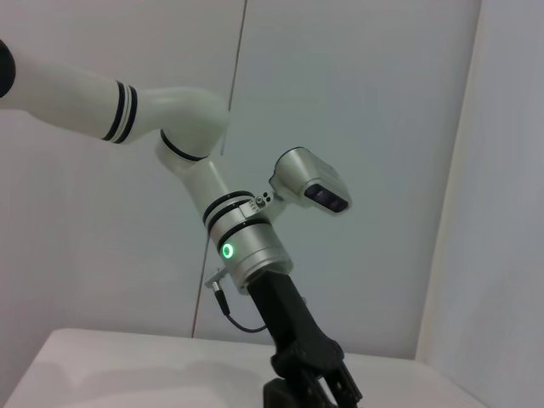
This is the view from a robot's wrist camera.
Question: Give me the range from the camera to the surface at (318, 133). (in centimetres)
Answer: 77.9 centimetres or so.

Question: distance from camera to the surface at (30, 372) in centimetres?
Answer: Looks like 58.2 centimetres.

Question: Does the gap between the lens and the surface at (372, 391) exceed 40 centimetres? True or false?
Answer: true

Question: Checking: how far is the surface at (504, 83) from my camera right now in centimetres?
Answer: Maybe 75.5 centimetres.

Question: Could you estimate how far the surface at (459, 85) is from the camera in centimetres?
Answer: I'd say 83.2 centimetres.

